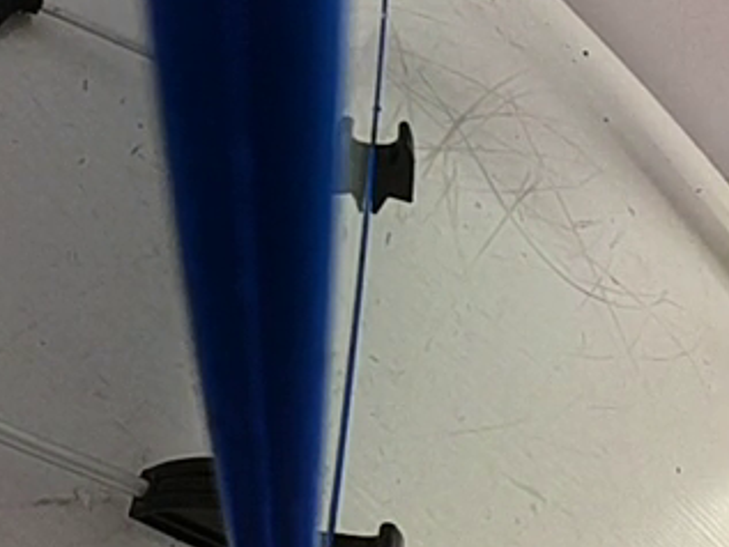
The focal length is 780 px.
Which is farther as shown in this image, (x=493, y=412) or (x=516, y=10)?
(x=516, y=10)

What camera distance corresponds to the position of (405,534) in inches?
9.49

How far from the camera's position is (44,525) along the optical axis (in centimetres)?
17.1

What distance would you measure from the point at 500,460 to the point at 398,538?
92 millimetres

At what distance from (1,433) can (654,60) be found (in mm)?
652

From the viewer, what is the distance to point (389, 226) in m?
0.319

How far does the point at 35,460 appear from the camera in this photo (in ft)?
0.582

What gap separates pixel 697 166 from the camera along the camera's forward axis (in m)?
0.641

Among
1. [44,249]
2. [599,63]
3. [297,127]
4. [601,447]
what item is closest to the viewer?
[297,127]

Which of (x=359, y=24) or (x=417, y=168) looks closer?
(x=417, y=168)

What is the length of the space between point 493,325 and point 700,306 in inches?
8.80

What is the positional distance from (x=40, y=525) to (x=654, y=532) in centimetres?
26.3

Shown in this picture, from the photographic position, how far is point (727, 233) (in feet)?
1.966

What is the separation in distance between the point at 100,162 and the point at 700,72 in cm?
59.7

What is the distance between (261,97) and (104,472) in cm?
17.3

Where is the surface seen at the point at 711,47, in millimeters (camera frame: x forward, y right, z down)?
(646, 319, -198)

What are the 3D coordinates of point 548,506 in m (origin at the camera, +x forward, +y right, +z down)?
(0.289, 0.072, 0.090)

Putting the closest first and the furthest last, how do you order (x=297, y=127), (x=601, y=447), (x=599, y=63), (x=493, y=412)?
(x=297, y=127) < (x=493, y=412) < (x=601, y=447) < (x=599, y=63)

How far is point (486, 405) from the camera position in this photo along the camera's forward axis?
298 mm

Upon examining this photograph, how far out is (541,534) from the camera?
28.0cm

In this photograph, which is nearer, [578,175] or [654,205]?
[578,175]

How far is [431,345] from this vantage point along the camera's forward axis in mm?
296

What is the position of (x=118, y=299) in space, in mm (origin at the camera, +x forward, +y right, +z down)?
(218, -71, 8)
